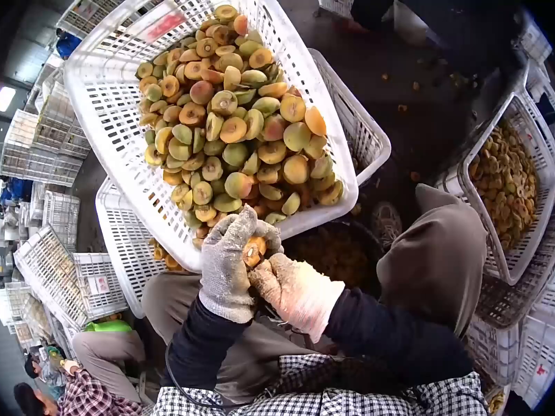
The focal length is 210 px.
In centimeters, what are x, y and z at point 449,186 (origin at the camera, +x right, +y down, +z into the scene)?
(44.1, -5.8, 41.4)

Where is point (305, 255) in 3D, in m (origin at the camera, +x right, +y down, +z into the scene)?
(0.080, 0.136, 0.600)

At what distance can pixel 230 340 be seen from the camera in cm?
23.0

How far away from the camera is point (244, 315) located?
216 mm

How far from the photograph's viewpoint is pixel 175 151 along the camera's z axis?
36.4cm

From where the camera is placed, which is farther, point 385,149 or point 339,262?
point 339,262

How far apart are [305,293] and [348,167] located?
207mm

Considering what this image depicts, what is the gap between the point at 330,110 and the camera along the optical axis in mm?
274

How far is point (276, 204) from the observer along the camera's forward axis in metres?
0.413

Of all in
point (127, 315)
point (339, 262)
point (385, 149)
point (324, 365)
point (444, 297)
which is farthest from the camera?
point (127, 315)

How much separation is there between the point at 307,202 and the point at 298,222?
0.049 m

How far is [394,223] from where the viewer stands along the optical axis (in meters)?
0.571

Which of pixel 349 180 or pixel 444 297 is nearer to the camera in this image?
pixel 444 297

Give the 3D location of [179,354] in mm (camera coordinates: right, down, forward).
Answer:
(-132, 198, 216)

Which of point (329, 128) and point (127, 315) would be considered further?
point (127, 315)

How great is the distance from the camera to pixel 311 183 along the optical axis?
0.397m

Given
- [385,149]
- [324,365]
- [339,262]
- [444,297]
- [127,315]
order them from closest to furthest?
[444,297]
[324,365]
[385,149]
[339,262]
[127,315]

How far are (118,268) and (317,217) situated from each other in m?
0.687

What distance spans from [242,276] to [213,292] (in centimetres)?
3.5

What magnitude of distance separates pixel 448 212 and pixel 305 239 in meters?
0.428

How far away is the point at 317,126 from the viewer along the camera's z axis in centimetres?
31.7

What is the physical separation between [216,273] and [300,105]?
288mm

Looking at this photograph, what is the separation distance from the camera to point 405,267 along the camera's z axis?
9.76 inches
